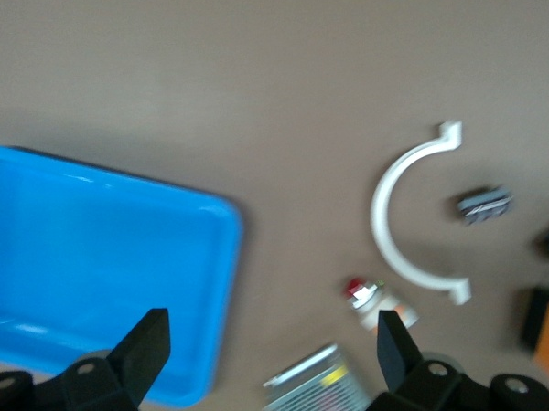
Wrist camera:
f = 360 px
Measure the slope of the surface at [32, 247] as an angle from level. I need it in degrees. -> 1°
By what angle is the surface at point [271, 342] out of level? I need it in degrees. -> 0°
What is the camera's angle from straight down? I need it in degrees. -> 12°
